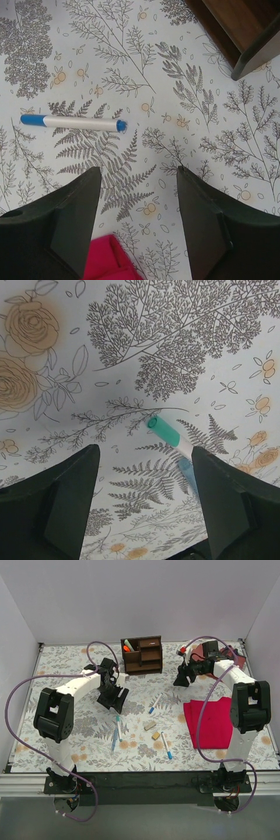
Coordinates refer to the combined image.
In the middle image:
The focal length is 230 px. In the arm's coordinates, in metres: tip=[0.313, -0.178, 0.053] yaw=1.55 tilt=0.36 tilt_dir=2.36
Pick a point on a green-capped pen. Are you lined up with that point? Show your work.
Green-capped pen: at (168, 435)
Spot straight below the gripper: (134, 419)
Offset right in the picture ~ 0.026 m
Offset up in the picture ~ -0.014 m
Picture right, in the arm's axes = (cos(yaw), sin(yaw)) = (cos(1.55), sin(1.55)) = (0.021, 1.000)
Picture up, in the arm's axes = (-sin(yaw), cos(yaw)) = (-1.000, 0.021)
Move = offset right * picture right + offset up * picture up = 0.026 * (0.021, 1.000) + (-0.014) * (-1.000, 0.021) = (0.015, 0.026) m
Target = tip + move = (0.313, -0.178) + (0.015, 0.026) = (0.328, -0.152) m
Distance to move = sqrt(0.015**2 + 0.026**2) = 0.030 m
Lined up (within 0.02 m)? 0.030 >= 0.02, so no
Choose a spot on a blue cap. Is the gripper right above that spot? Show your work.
Blue cap: at (187, 477)
Spot straight below the gripper: (134, 419)
Offset right in the picture ~ 0.053 m
Offset up in the picture ~ -0.082 m
Picture right, in the arm's axes = (cos(yaw), sin(yaw)) = (cos(1.55), sin(1.55)) = (0.021, 1.000)
Picture up, in the arm's axes = (-sin(yaw), cos(yaw)) = (-1.000, 0.021)
Move = offset right * picture right + offset up * picture up = 0.053 * (0.021, 1.000) + (-0.082) * (-1.000, 0.021) = (0.083, 0.051) m
Target = tip + move = (0.313, -0.178) + (0.083, 0.051) = (0.396, -0.127) m
Distance to move = sqrt(0.083**2 + 0.051**2) = 0.097 m
Lined up (within 0.02 m)? 0.097 >= 0.02, so no
